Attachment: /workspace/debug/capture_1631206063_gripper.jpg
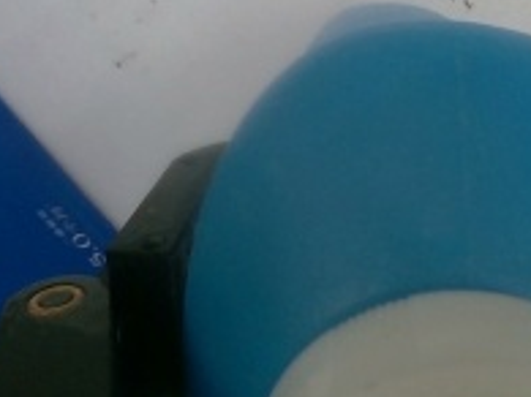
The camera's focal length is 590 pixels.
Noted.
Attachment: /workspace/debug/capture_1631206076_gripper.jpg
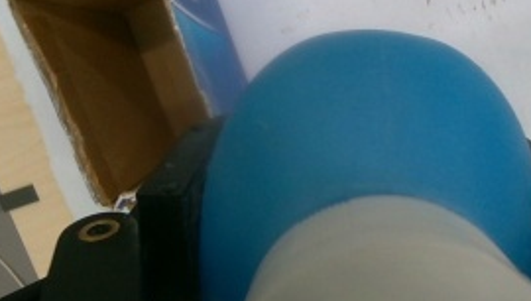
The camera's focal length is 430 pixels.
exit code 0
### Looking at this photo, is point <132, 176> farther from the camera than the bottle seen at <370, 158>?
yes

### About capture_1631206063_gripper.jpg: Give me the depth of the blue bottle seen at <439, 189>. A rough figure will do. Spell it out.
seven centimetres

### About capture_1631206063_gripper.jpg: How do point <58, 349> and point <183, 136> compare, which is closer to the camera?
point <58, 349>

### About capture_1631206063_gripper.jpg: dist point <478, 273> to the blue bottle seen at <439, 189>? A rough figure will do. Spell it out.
one centimetre

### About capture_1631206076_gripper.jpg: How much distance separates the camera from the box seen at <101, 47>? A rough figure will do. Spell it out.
thirty-seven centimetres

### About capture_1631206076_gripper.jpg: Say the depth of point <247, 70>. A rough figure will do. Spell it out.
forty-three centimetres

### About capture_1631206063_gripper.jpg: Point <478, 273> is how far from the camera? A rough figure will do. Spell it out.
six centimetres

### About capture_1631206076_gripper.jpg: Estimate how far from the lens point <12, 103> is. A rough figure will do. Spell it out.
forty-nine centimetres

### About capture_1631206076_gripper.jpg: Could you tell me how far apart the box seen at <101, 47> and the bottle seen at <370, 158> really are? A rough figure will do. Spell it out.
thirty-five centimetres

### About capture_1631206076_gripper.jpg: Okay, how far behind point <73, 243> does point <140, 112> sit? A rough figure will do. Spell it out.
thirty-three centimetres

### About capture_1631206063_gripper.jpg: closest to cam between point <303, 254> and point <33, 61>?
point <303, 254>

